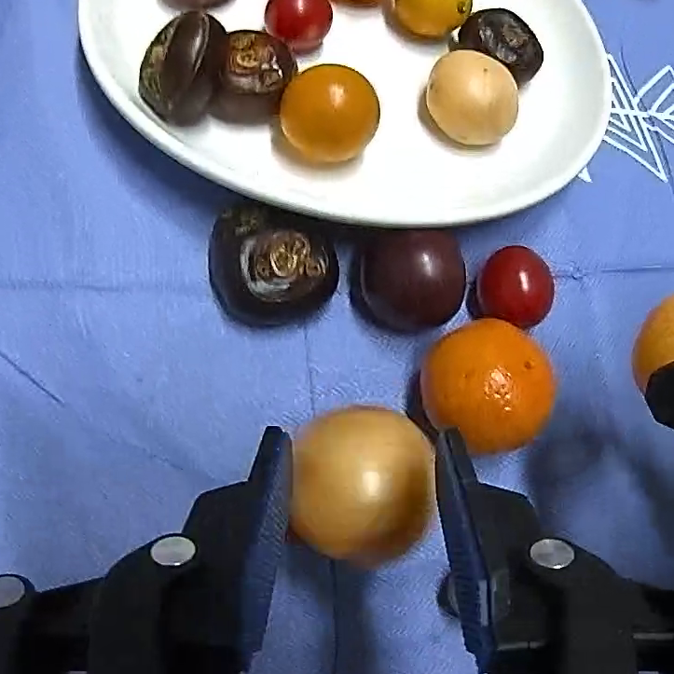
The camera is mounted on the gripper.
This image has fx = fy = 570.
With a dark bar growing down from the image's top, would the red tomato near [297, 15] stay uncovered longer than the dark brown fruit near [411, 281]?
no
If the image were rotated 180 degrees in its own plane, which side of the red tomato near [297, 15] would the dark brown fruit near [411, 281] be on, right or left?
left
If the dark brown fruit near [411, 281] started tipping sideways toward the red tomato near [297, 15], which side of the dark brown fruit near [411, 281], right or left as the camera sees it, would need a brace?
left
